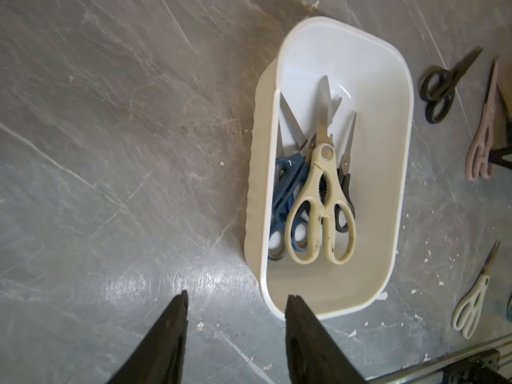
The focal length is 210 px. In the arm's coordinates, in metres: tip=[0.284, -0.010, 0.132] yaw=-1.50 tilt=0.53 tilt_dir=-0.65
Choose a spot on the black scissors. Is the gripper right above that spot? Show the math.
Black scissors: pixel (440, 93)
Spot straight below the gripper: (188, 230)
Gap right in the picture ≈ 0.382 m
Gap up in the picture ≈ 0.162 m
Picture right, in the arm's axes = (cos(yaw), sin(yaw)) = (cos(-1.50), sin(-1.50)) = (0.071, -0.997)
Picture up, in the arm's axes = (-sin(yaw), cos(yaw)) = (0.997, 0.071)
Move = gap right × picture right + gap up × picture up = 0.382 × (0.071, -0.997) + 0.162 × (0.997, 0.071) = (0.189, -0.369) m
Goal = tip + move = (0.284, -0.010) + (0.189, -0.369) = (0.473, -0.379) m
Length of the move = √(0.189² + (-0.369)²) = 0.415 m
Lined up (within 0.02 m)? 0.415 ≥ 0.02, so no
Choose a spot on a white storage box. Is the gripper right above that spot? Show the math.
White storage box: pixel (325, 47)
Spot straight below the gripper: (188, 230)
Gap right in the picture ≈ 0.124 m
Gap up in the picture ≈ 0.164 m
Picture right, in the arm's axes = (cos(yaw), sin(yaw)) = (cos(-1.50), sin(-1.50)) = (0.071, -0.997)
Picture up, in the arm's axes = (-sin(yaw), cos(yaw)) = (0.997, 0.071)
Move = gap right × picture right + gap up × picture up = 0.124 × (0.071, -0.997) + 0.164 × (0.997, 0.071) = (0.172, -0.112) m
Goal = tip + move = (0.284, -0.010) + (0.172, -0.112) = (0.456, -0.122) m
Length of the move = √(0.172² + (-0.112)²) = 0.205 m
Lined up (within 0.02 m)? 0.205 ≥ 0.02, so no
